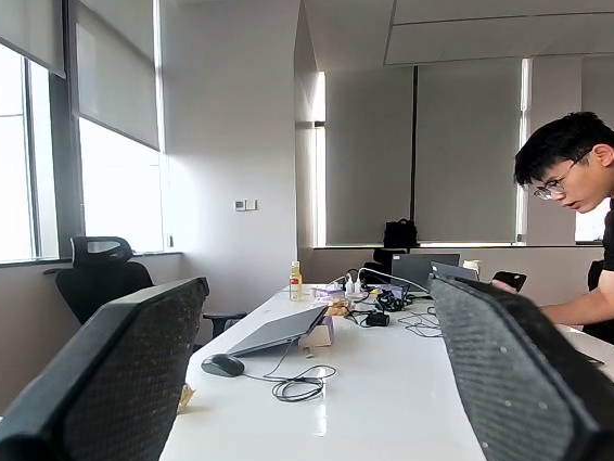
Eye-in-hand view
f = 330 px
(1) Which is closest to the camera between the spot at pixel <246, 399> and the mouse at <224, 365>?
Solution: The spot at pixel <246, 399>.
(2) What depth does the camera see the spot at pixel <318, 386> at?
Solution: ~65.2 cm.
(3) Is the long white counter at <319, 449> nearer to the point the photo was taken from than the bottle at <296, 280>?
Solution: Yes.
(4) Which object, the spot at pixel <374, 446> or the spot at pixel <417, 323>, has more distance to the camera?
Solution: The spot at pixel <417, 323>.
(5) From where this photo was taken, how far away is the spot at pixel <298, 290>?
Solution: ~153.4 cm.
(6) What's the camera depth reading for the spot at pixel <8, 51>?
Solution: ~151.5 cm.
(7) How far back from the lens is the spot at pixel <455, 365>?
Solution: ~8.0 cm.
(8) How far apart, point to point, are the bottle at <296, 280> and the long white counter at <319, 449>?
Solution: ~109.4 cm.
